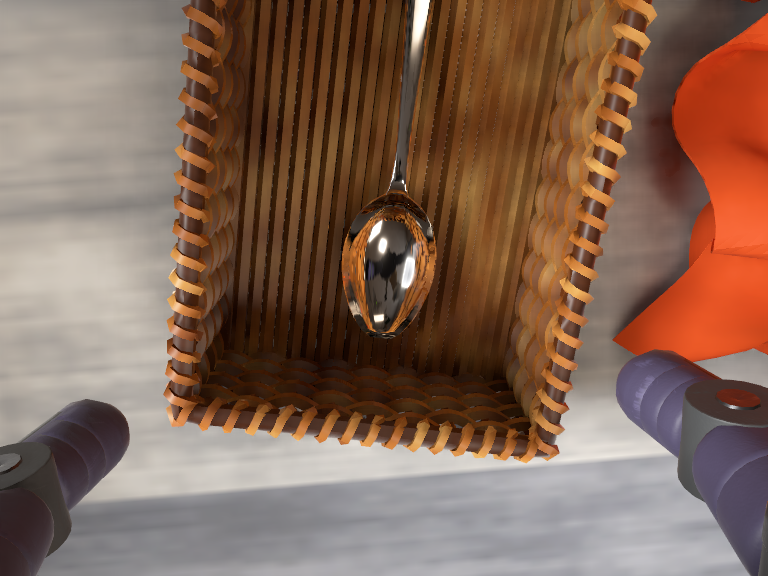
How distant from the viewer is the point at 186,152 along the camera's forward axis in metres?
0.14

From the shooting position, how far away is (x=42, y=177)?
0.19m

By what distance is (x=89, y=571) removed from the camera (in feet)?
0.74

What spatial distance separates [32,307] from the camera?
0.20m

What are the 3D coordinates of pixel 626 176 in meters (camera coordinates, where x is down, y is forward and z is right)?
(-0.036, 0.198, 0.078)

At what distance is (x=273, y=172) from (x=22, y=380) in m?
0.11

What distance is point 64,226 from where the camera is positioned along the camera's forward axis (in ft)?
0.64

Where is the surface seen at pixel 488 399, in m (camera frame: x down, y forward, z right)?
(0.034, 0.190, 0.032)

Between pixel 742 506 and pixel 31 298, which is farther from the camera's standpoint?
pixel 31 298

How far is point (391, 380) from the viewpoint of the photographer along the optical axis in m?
0.20

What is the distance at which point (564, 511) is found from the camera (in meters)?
0.23

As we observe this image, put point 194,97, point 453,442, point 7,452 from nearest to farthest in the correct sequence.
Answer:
point 7,452, point 194,97, point 453,442

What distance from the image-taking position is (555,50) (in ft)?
0.61

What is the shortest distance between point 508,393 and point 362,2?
0.414 feet

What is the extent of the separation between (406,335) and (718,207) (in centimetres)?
9.9

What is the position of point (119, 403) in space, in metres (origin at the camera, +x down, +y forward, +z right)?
(0.040, 0.210, -0.090)

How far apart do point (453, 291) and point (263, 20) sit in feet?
0.33

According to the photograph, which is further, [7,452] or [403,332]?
[403,332]

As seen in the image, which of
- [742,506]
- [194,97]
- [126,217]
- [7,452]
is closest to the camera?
[742,506]

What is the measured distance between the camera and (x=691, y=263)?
0.20 meters

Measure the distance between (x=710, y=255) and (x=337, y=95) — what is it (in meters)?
0.13

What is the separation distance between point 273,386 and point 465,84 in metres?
0.11
